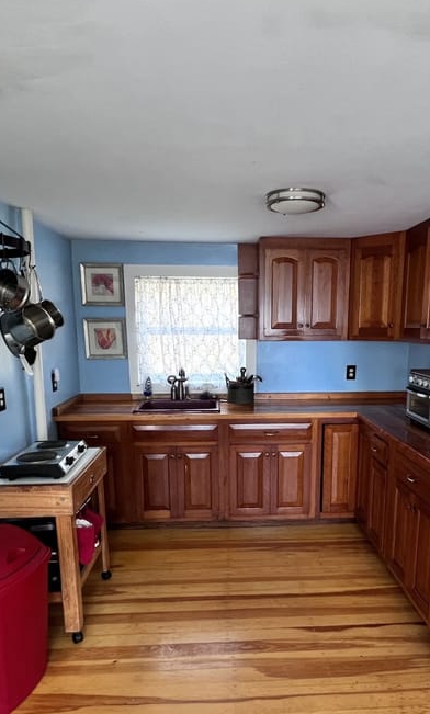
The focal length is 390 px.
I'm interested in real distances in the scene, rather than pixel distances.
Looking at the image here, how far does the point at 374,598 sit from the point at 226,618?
2.83 feet

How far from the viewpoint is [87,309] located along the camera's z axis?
3.23m

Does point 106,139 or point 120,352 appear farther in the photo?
point 120,352

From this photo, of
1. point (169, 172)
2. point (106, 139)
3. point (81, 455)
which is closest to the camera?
point (106, 139)

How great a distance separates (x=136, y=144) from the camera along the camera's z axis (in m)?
1.43

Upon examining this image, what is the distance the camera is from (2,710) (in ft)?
4.78

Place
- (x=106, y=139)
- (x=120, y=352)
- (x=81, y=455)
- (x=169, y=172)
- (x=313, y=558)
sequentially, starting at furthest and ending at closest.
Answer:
(x=120, y=352)
(x=313, y=558)
(x=81, y=455)
(x=169, y=172)
(x=106, y=139)

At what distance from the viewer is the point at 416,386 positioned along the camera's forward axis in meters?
2.39

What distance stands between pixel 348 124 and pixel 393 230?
1662 mm

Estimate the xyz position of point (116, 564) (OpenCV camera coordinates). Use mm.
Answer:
(-643, 1363, 2480)

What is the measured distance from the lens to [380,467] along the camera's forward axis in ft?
8.00

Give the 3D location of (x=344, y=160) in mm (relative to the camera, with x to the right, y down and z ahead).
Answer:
(495, -740, 1559)

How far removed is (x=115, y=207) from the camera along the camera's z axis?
2.23 metres

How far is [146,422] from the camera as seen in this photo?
277cm

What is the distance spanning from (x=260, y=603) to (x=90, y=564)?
0.97 metres

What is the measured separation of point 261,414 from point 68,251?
1934 millimetres

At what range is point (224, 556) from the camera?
255 centimetres

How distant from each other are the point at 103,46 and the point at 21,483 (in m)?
1.66

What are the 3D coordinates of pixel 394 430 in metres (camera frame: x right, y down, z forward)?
(1.09, 0.45, 2.36)

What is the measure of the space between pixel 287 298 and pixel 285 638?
217cm

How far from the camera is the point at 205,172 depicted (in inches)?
66.5

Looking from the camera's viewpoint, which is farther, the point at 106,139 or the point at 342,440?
the point at 342,440

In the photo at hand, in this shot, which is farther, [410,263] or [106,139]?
[410,263]
